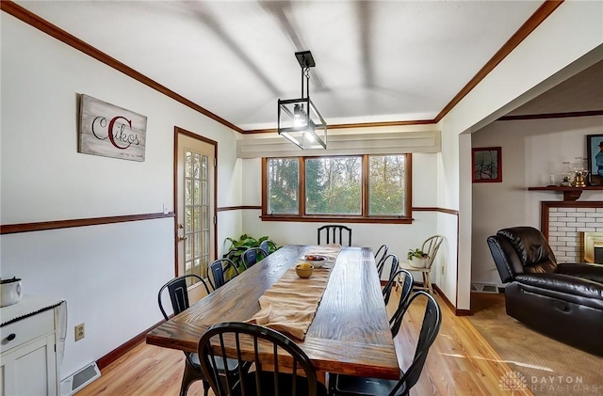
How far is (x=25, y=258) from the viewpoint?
5.69 feet

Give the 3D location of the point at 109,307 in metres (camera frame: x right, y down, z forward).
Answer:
(-1.55, 0.88, 2.30)

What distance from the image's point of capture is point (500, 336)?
271 centimetres

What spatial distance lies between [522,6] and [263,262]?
2.50 meters

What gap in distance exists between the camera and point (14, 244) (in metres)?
1.68

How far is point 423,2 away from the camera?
1618 mm

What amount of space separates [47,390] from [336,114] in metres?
3.66

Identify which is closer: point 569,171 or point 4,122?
point 4,122

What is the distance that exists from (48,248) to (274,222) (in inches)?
120

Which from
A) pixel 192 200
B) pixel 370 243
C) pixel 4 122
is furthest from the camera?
pixel 370 243

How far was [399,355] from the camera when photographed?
94.4 inches

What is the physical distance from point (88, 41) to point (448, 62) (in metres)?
2.77

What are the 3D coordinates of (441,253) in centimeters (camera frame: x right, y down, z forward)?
(193, 77, 391)

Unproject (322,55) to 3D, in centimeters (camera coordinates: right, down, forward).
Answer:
(17, -111, 221)

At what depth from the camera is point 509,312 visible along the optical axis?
297 cm

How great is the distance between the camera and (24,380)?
4.62ft

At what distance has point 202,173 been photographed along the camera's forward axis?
12.0ft

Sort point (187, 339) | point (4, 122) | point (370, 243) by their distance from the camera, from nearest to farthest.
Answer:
point (187, 339) < point (4, 122) < point (370, 243)

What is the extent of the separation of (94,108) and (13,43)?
1.77 ft

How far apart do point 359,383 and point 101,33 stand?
106 inches

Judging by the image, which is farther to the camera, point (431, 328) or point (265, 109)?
point (265, 109)

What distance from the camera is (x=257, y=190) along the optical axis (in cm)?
474

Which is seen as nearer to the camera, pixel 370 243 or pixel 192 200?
pixel 192 200
